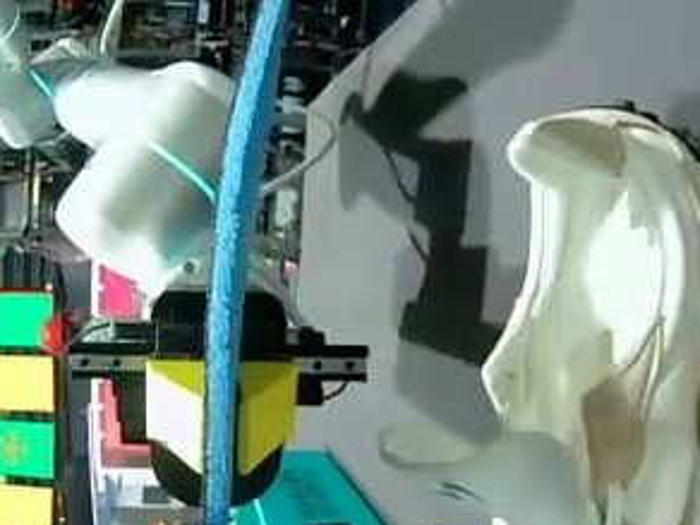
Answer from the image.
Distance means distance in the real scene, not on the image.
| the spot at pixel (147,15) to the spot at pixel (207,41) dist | 37 cm |
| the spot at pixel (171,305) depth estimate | 22 cm |
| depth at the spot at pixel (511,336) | 23 cm |
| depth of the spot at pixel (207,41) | 226 cm |
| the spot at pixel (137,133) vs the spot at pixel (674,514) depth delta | 18 cm |
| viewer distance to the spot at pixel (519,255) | 38 cm |
